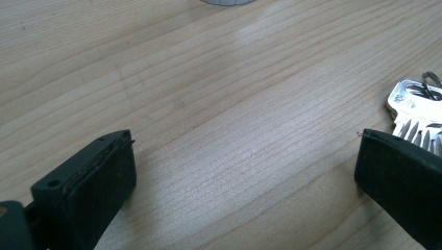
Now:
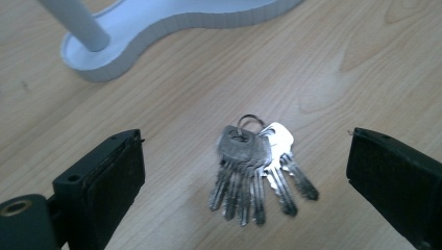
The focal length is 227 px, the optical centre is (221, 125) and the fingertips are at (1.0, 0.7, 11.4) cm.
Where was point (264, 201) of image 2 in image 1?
out of view
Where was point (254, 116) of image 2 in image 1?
[434, 77]
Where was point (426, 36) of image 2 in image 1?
out of view
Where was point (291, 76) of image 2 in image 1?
out of view
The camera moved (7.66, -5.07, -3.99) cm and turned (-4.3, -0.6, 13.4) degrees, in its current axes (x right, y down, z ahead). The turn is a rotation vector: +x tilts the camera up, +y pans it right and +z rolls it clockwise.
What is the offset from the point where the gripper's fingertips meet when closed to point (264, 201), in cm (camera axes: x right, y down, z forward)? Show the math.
In image 1: out of view, so can't triangulate
Depth ≈ 13.1 cm
Right of the camera = (x − centre x) × depth / focal length = (264 − 221) × 13.1 / 227 = 2.5 cm
Down from the camera = (y − centre y) × depth / focal length = (201 − 125) × 13.1 / 227 = 4.4 cm
Offset = (right, down, depth) − fingertips = (2.5, 4.4, 13.1) − (1.0, 0.7, 11.4) = (1.5, 3.7, 1.7) cm
Between the fingers? no
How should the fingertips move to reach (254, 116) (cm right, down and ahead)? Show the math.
In image 1: (434, 77)
Lens distortion: small
Corrected for the turn = (434, 77) rotated by (4.3, 0.6, -13.4) degrees = (425, 8)
Parallax in x = 425 − 254 = 171 px
Pixels from centre = 425 − 221 = 204 px
Depth = (focal length × move right − pixels from centre × move ahead) / parallax = (227 × 7.66 − 204 × (-3.99)) / 171 = (1738.82 − (-813.96)) / 171 = 2552.78 / 171 = 14.9 cm
Right of the camera = (x − centre x) × depth / focal length = (254 − 221) × 14.9 / 227 = 2.2 cm
Down from the camera = (y − centre y) × depth / focal length = (116 − 125) × 14.9 / 227 = -0.6 cm
Offset = (right, down, depth) − fingertips = (2.2, -0.6, 14.9) − (1.0, 0.7, 11.4) = (1.2, -1.3, 3.5) cm
Between the fingers? no
